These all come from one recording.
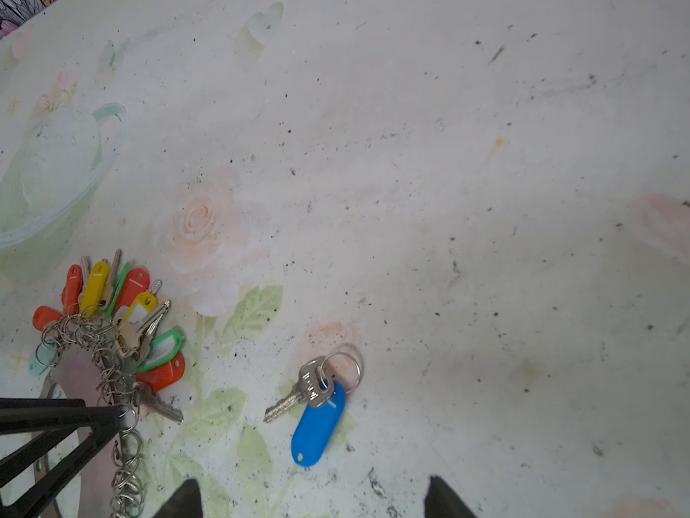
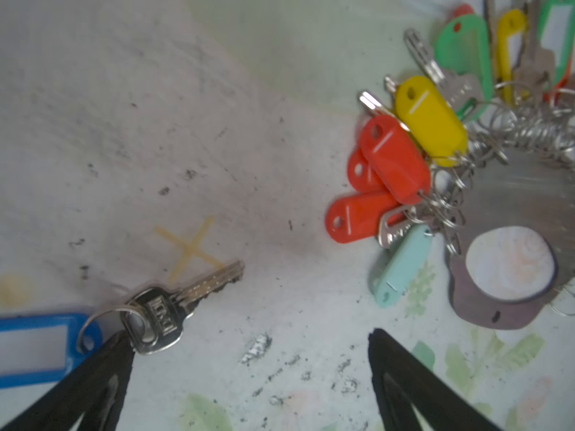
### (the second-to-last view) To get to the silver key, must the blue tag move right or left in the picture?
Left

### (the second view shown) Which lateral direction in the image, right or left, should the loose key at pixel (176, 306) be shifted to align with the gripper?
Right

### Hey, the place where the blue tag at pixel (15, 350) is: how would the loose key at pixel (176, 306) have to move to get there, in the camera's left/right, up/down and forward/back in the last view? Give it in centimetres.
6 centimetres left, 1 centimetre down and 1 centimetre back

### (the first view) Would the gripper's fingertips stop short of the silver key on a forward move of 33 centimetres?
Nope

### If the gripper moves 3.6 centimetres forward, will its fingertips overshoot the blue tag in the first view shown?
Nope

